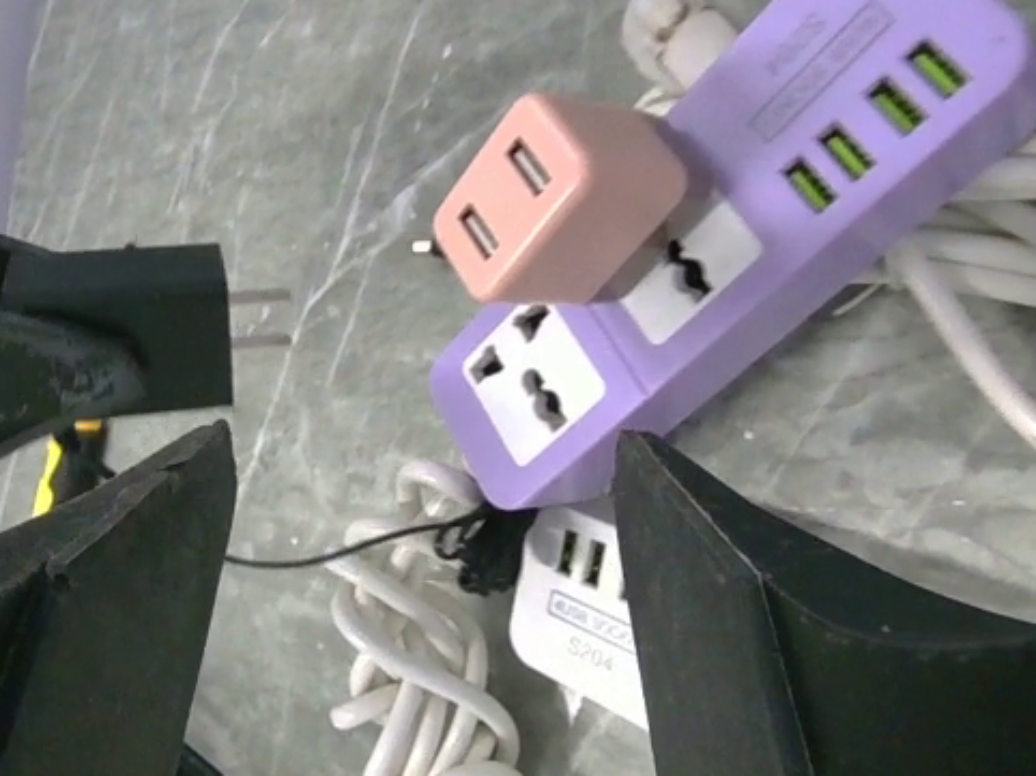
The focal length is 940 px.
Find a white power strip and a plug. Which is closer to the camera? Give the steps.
White power strip: pixel (568, 618), depth ≈ 26.2 cm
Plug: pixel (568, 188), depth ≈ 17.2 cm
Depths: 17.2 < 26.2
Closer to the camera: plug
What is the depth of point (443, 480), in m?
0.30
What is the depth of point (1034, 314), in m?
0.22
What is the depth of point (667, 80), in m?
0.25
